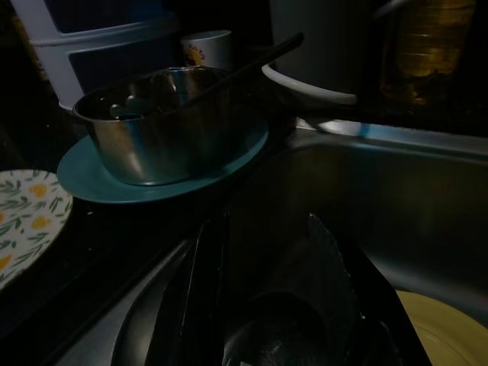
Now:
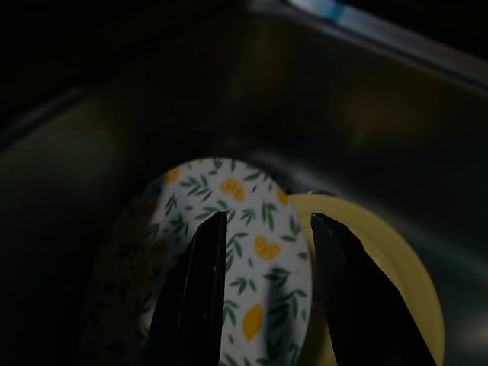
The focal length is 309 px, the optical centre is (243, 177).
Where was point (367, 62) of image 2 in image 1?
[402, 162]
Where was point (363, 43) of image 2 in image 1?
[394, 149]
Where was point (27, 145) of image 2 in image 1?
[157, 286]
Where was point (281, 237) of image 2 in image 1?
hidden
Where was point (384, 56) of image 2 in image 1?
[416, 155]
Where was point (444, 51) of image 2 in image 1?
[471, 140]
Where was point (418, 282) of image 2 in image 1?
out of view
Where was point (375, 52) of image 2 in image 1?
[406, 153]
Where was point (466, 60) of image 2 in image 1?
out of view
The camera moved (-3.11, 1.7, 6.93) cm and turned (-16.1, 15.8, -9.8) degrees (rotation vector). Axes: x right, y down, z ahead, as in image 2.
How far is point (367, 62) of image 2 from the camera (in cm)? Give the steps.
In image 1: (402, 162)
Lens distortion: small
Without the rotation = (402, 162) rotated by (16.1, -15.8, 9.8) degrees = (317, 97)
Disparity in x = 317 - 367 = -50 px
Pixels from centre = 317 - 243 = 74 px
Depth = (focal length * move right - pixels from centre * move ahead) / disparity = (309 * (-3.11) - 74 * 6.93) / (-50) = (-960.99 - 512.82) / (-50) = -1473.81 / (-50) = 29.5 cm
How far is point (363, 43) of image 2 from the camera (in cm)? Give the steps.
In image 1: (394, 149)
Lens distortion: small
Without the rotation = (394, 149) rotated by (16.1, -15.8, 9.8) degrees = (314, 83)
Disparity in x = 314 - 363 = -49 px
Pixels from centre = 314 - 243 = 71 px
Depth = (focal length * move right - pixels from centre * move ahead) / disparity = (309 * (-3.11) - 71 * 6.93) / (-49) = (-960.99 - 492.03) / (-49) = -1453.02 / (-49) = 29.7 cm
